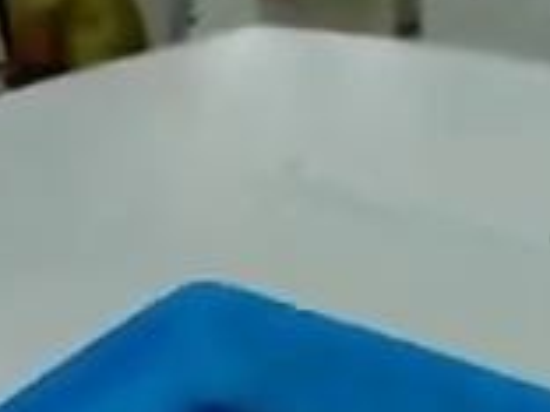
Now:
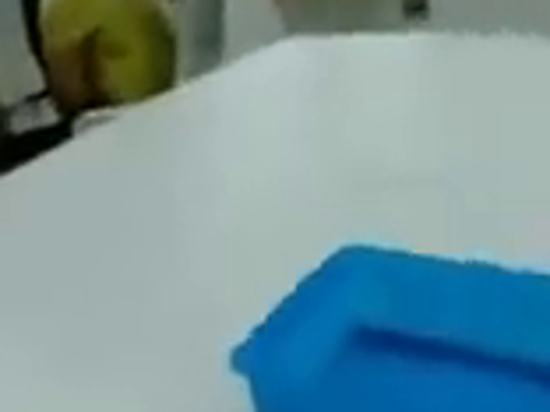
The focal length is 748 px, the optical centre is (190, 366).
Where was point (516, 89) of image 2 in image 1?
[501, 113]
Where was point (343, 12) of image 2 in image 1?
[331, 20]
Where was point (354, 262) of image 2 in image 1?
[203, 307]
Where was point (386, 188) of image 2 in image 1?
[312, 207]
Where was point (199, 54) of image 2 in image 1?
[164, 41]
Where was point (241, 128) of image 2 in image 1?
[162, 114]
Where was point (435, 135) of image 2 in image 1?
[391, 151]
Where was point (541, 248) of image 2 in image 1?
[506, 319]
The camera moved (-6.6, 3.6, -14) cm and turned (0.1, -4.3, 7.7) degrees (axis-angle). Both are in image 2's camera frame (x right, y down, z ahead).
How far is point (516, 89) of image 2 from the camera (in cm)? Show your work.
Match in image 1: (501, 113)
Lens distortion: too large to triangulate
Depth ~ 76.2 cm
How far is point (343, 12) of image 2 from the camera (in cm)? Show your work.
Match in image 1: (331, 20)
Lens distortion: too large to triangulate
Depth ~ 300.2 cm
